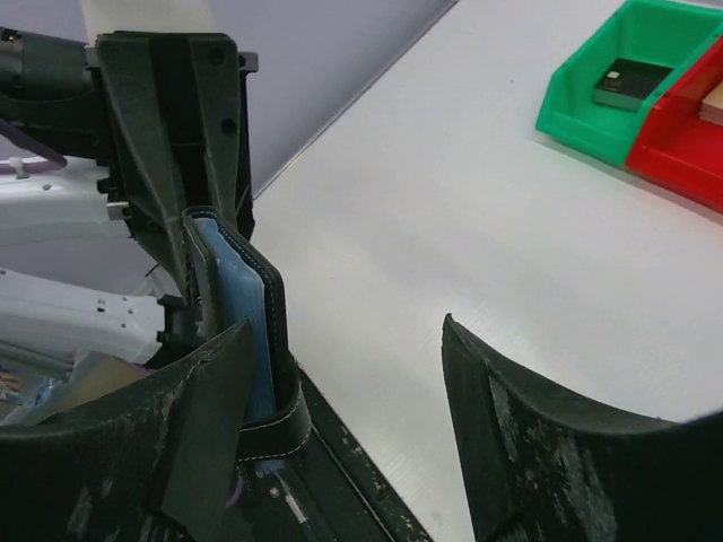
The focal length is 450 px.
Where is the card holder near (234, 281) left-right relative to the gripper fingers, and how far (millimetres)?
Roughly 38 mm to the left.
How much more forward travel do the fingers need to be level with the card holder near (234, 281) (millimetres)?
Looks like 14 mm.
